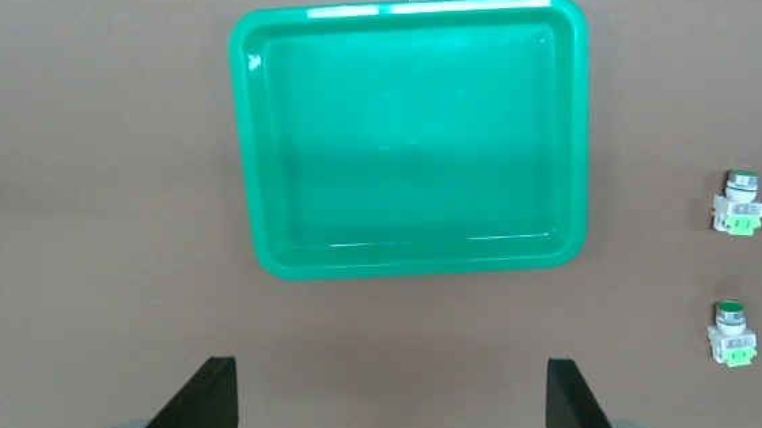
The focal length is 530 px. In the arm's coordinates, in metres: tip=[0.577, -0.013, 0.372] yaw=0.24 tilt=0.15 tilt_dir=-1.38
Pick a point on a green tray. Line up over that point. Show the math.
Green tray: at (414, 132)
Spot straight below the gripper: (418, 146)
Error right in the image ≈ -0.003 m
Error up in the image ≈ 0.014 m
Image right, in the arm's axes = (cos(yaw), sin(yaw)) = (cos(0.24), sin(0.24)) = (0.971, 0.238)
Image up, in the arm's axes = (-sin(yaw), cos(yaw)) = (-0.238, 0.971)
Move = error right × image right + error up × image up = -0.003 × (0.971, 0.238) + 0.014 × (-0.238, 0.971) = (-0.006, 0.013) m
Target = tip + move = (0.577, -0.013) + (-0.006, 0.013) = (0.571, 0.000) m
Distance to move = √((-0.006)² + 0.013²) = 0.014 m
Lined up before the move (within 0.02 m)? 0.014 < 0.02, so yes
